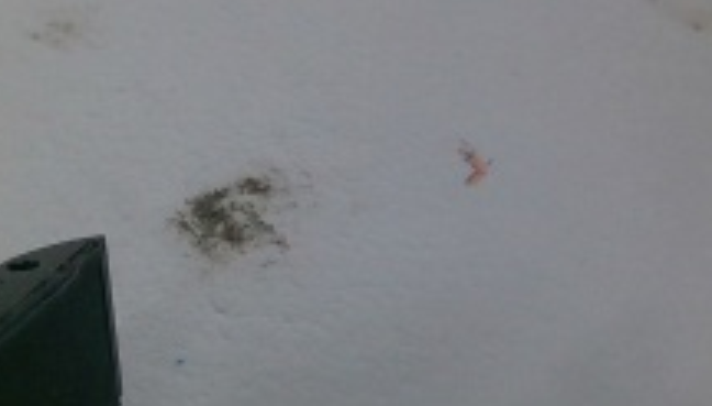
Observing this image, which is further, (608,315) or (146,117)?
(146,117)

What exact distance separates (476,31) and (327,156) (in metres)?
0.063

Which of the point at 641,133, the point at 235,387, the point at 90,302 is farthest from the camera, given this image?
the point at 641,133

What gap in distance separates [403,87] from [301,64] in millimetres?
26

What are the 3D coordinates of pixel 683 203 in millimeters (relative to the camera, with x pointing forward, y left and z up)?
(164, -75, 0)

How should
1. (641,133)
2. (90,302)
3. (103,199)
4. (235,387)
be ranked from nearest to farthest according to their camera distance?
(90,302) → (235,387) → (103,199) → (641,133)

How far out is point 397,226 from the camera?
0.502ft

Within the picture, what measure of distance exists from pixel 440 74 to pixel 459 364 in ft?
0.264

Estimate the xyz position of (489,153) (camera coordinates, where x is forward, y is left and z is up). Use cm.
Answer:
(16.9, -3.1, 1.1)

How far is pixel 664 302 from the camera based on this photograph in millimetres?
147

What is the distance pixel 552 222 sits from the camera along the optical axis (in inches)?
6.19

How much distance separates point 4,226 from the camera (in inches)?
5.71

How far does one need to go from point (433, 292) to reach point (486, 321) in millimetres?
12

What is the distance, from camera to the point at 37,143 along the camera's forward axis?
0.523ft

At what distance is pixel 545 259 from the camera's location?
5.95 inches

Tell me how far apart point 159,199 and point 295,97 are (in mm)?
43

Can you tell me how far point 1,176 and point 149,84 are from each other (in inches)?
1.59

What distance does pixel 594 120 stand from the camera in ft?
0.586

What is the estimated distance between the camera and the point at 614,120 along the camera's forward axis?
179 mm

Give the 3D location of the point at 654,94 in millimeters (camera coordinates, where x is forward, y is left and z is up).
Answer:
(187, -78, 28)

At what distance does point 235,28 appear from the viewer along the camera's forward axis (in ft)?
0.620

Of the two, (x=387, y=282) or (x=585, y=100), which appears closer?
(x=387, y=282)

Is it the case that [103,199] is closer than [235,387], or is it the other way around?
[235,387]
